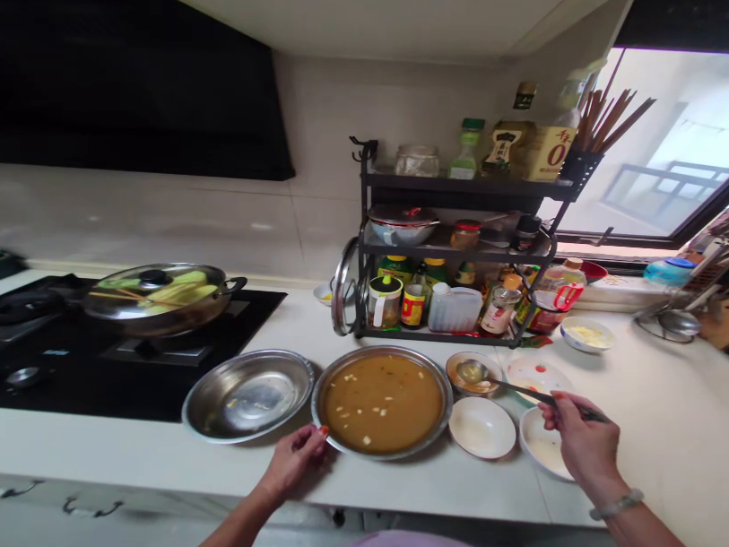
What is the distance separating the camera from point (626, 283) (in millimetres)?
786

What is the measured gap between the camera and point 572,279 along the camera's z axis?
0.66 metres

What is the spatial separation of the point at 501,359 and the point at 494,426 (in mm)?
210

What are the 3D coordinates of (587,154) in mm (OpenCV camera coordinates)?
(419, -295, 446)

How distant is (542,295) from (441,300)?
28.5 centimetres

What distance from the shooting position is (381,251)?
0.63 meters

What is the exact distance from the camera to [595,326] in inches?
26.63

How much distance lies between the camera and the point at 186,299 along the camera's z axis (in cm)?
75.0

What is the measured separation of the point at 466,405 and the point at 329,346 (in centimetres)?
34.9

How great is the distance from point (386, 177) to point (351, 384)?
57.0 centimetres

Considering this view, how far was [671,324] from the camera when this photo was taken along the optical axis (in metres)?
0.62

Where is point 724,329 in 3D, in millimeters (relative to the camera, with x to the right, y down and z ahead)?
(967, 201, 617)

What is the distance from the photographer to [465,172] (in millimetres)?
519

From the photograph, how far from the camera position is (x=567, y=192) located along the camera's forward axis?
1.527 feet

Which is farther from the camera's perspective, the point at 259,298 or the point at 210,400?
the point at 259,298

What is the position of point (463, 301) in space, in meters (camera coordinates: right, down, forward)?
(0.244, 0.089, 0.646)

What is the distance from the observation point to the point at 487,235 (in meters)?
0.64

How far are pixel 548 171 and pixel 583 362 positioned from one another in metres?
0.60

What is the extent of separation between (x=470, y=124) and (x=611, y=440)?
64.7 centimetres
